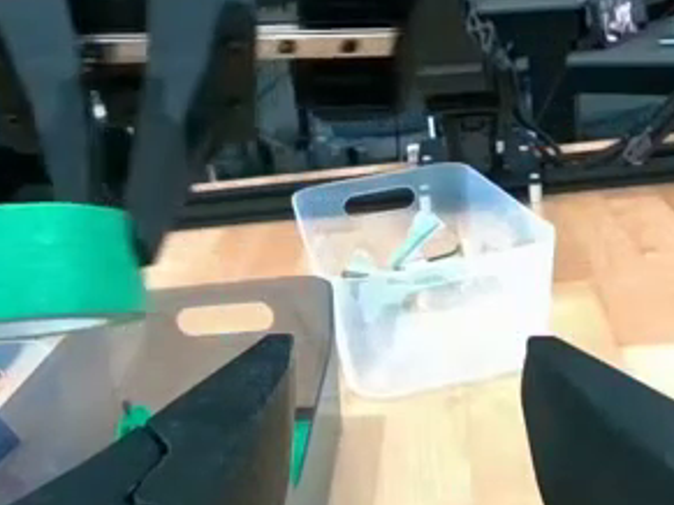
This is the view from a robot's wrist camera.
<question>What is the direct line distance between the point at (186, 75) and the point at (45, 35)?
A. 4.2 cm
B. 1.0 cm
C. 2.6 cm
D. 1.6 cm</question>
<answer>A. 4.2 cm</answer>
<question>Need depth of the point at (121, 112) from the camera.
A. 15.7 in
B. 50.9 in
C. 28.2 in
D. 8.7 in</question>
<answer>D. 8.7 in</answer>
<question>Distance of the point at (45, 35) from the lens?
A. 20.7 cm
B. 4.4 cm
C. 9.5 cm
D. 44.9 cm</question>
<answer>A. 20.7 cm</answer>
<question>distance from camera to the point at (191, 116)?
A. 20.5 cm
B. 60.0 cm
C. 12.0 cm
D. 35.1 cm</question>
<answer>A. 20.5 cm</answer>
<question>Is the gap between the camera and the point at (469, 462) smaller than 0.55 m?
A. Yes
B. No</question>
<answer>A. Yes</answer>
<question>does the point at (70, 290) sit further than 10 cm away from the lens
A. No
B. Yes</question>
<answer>B. Yes</answer>
